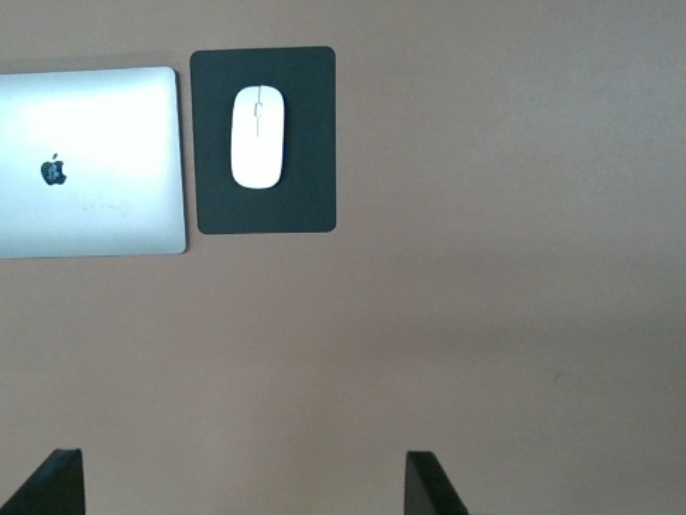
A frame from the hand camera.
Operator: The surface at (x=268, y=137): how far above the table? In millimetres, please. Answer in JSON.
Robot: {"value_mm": 22}
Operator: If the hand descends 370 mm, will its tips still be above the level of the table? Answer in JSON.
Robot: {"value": true}
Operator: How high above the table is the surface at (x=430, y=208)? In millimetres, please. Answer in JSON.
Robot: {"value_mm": 0}
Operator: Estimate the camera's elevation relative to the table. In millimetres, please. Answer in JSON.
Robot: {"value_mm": 646}
